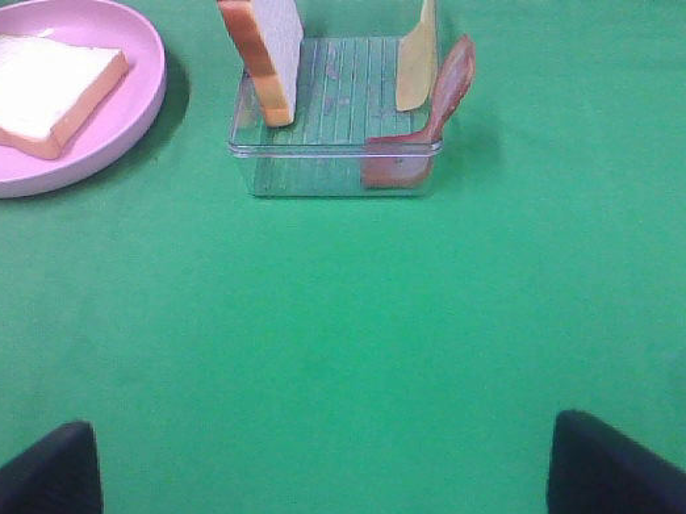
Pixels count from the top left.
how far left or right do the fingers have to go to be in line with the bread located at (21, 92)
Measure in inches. left 8.0
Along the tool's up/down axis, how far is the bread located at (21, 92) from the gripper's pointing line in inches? up 1.4
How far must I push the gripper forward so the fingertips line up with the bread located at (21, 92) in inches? 15.6
